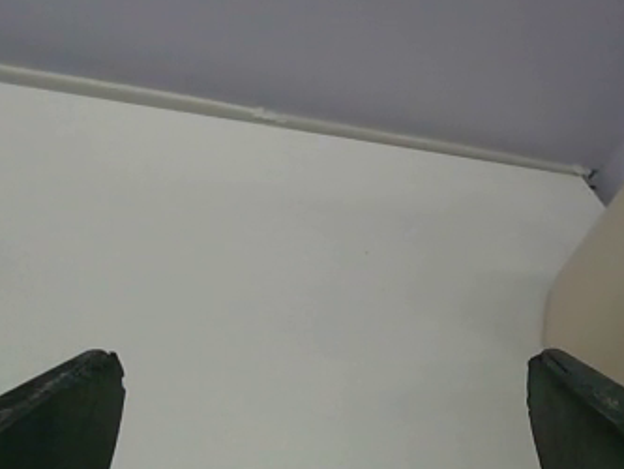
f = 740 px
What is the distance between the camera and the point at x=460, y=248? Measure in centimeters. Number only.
78.5
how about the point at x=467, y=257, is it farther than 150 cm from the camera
no
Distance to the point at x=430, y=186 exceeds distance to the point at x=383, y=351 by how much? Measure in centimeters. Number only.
24.0
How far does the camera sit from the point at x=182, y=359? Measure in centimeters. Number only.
53.4
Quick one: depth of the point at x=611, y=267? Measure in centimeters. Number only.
63.9
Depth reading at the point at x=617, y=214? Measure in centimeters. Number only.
66.0
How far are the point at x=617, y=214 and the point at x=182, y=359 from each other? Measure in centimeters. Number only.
41.0
